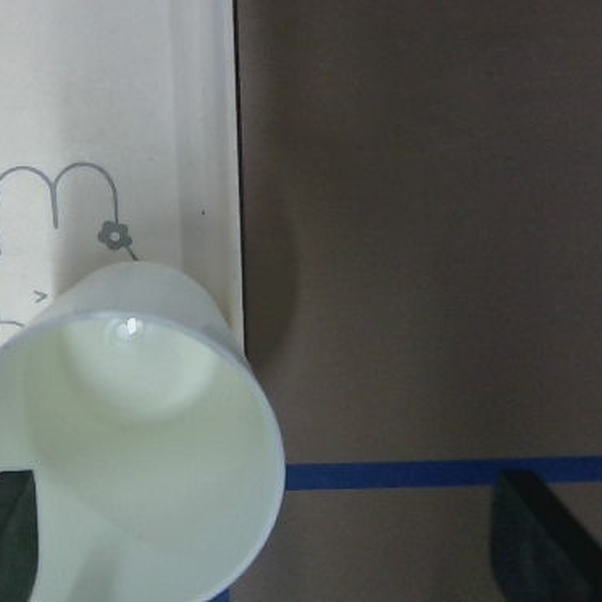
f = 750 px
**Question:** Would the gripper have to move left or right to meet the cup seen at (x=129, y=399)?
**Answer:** Left!

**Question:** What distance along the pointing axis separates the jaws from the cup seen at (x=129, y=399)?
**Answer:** 9.1 centimeters ahead.

